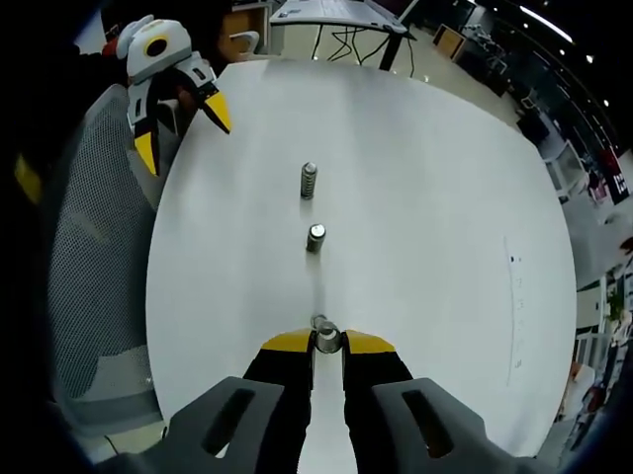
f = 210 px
What is the distance between the camera and the spot at pixel column 312, row 131 (centimetres)? A rough figure will do. Answer in JSON.

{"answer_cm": 29}

quick q: the spot at pixel column 237, row 129 under 17cm from the cam? Answer in JSON.

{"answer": false}

Compute the depth of the spot at pixel column 217, row 264 in camera coordinates. In centimetres, please. A rough figure will do. Answer in JSON.

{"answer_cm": 21}

I'd like the distance from the camera to the spot at pixel column 190, row 299. In centimetres, please. A rough figure will do. Answer in JSON.

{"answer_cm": 20}

How far from the spot at pixel column 217, row 264 is the spot at pixel column 434, row 317 (centimetres)? A rough figure will do. Answer in JSON.

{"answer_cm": 27}

The spot at pixel column 495, row 296 — depth (centimetres)? A rough figure will do. Answer in JSON.

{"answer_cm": 25}

Can you tell me whether the spot at pixel column 309, row 65 or the spot at pixel column 434, row 317 is closer to the camera? Answer in JSON.

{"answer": "spot at pixel column 434, row 317"}

